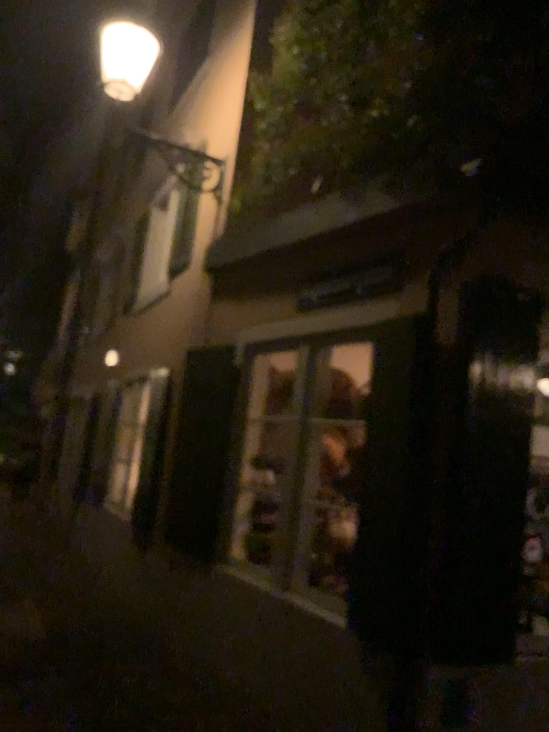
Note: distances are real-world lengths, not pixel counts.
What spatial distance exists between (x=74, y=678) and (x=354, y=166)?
11.7ft

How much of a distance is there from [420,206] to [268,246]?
126 cm

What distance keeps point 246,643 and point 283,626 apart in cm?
39

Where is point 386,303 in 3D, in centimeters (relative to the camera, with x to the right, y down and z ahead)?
(60, -29, 332)

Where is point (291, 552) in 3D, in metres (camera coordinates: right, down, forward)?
(0.11, 1.16, 3.73)

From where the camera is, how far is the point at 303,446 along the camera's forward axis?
374 cm

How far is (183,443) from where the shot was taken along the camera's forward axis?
4754 mm

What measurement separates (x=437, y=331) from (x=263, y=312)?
5.30 feet

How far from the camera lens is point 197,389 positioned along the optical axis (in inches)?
186

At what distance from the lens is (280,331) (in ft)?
13.5

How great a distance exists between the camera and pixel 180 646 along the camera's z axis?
4.35m

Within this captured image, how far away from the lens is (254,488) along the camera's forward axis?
173 inches

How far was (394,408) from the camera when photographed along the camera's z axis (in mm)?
2959

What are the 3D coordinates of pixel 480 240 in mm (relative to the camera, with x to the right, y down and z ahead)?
(1010, -576, 3037)

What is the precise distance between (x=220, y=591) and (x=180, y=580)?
56 cm

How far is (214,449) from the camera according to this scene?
444cm

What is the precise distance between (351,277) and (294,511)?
143 centimetres

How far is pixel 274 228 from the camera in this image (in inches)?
162
